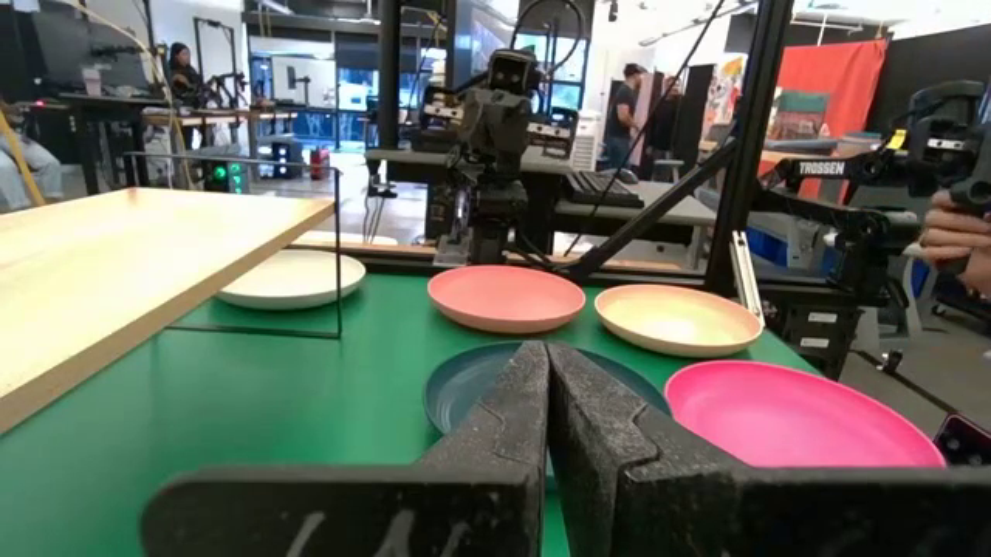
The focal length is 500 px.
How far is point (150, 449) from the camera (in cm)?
36.1
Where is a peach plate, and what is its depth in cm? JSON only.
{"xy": [678, 322], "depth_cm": 65.5}
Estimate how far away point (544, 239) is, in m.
1.13
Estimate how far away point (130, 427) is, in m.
0.38
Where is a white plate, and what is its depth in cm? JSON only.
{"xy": [298, 273], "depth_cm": 70.6}
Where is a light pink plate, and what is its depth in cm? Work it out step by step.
Pixel: (500, 299)
Endpoints: (434, 300), (584, 300)
Apparent size = 584 - 434 = 150 px
Real size ~ 19.1 cm
Depth = focal length * real size / apparent size = 500 * 19.1 / 150 = 63.7 cm
